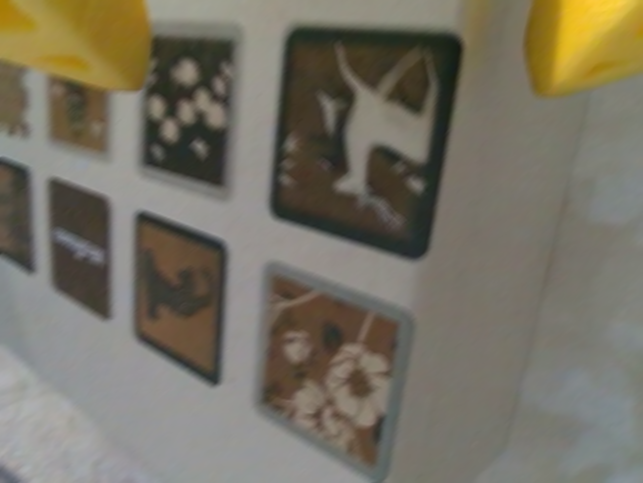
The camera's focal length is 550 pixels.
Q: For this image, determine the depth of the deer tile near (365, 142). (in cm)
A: 10.2 centimeters
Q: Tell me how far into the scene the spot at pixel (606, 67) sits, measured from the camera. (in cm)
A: 7.9 centimeters
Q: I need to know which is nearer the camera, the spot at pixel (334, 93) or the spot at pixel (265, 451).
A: The spot at pixel (334, 93)
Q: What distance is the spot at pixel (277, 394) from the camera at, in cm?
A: 12.4 centimeters
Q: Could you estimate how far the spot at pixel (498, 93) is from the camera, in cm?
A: 10.3 centimeters
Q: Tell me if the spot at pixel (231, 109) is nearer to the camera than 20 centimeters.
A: Yes
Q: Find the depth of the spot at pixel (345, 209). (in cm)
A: 10.6 centimeters
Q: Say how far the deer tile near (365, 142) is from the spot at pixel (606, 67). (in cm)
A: 4.1 centimeters
